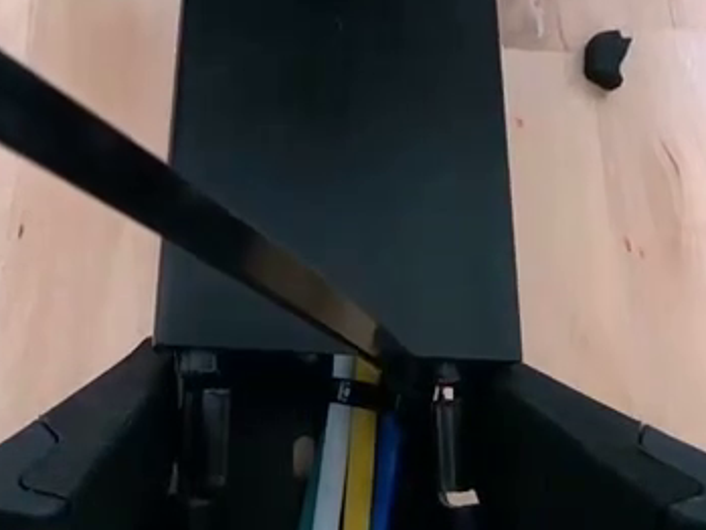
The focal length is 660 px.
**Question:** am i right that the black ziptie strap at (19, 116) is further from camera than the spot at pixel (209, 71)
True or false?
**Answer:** False

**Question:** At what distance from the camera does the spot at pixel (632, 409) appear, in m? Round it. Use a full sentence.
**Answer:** In this image, the depth of the spot at pixel (632, 409) is roughly 0.15 m.

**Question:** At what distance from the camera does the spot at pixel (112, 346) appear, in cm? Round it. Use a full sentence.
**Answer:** From where the picture was taken, the spot at pixel (112, 346) is about 13 cm away.

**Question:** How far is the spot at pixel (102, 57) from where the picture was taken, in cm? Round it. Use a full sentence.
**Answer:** In camera coordinates, the spot at pixel (102, 57) has a depth of 14 cm.

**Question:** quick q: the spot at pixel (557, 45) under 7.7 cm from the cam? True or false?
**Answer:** False

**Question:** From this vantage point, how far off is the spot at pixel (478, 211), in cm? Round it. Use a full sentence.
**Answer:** The spot at pixel (478, 211) has a depth from the camera of 10 cm.

